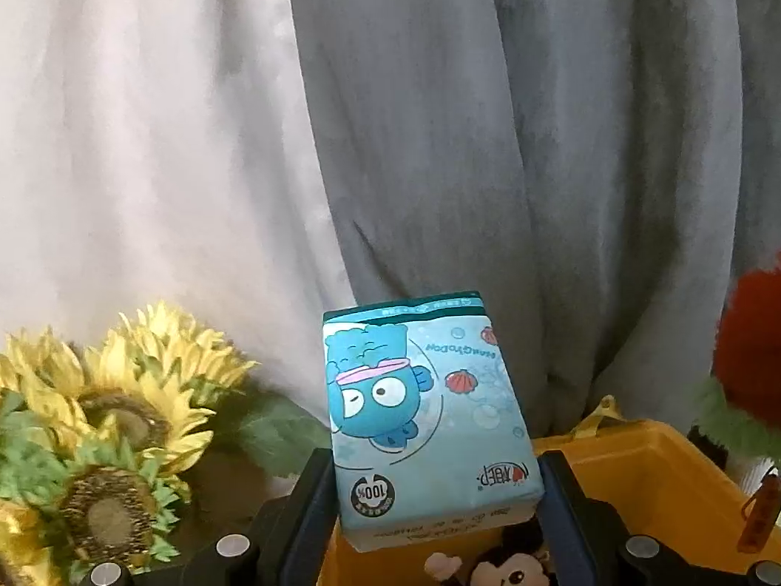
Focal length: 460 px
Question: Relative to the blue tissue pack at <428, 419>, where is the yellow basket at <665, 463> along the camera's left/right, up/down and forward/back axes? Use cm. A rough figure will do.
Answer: right 19 centimetres, down 8 centimetres, forward 21 centimetres

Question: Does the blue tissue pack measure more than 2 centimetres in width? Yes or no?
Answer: yes

